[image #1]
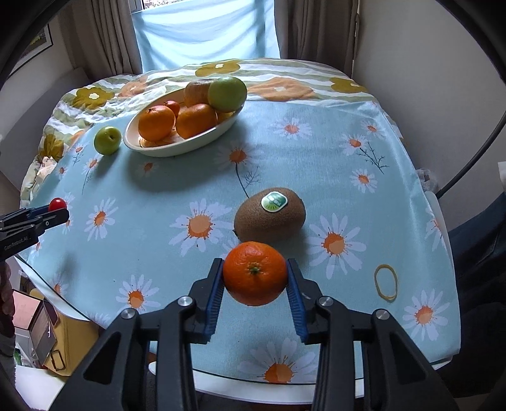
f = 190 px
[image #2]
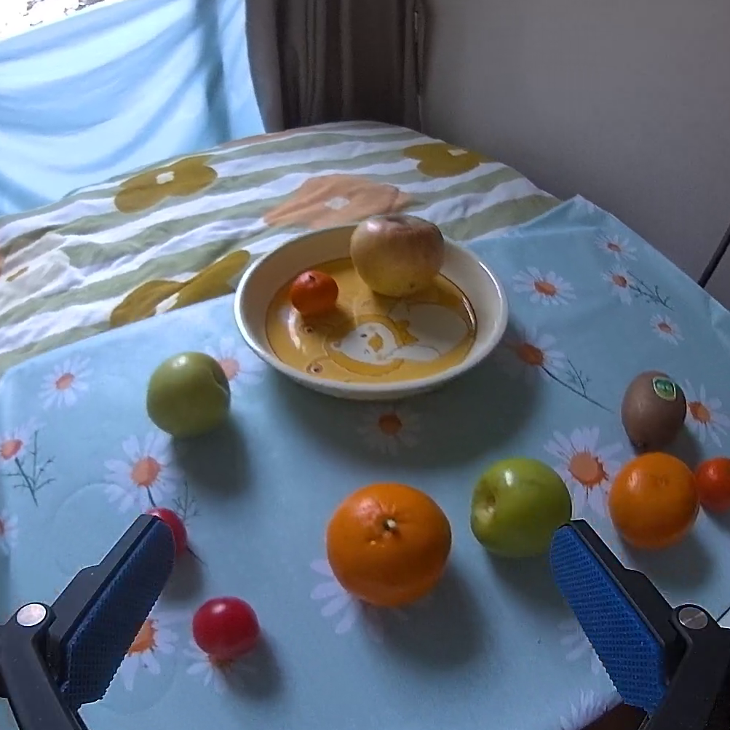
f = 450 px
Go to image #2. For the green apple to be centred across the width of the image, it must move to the left.
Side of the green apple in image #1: left.
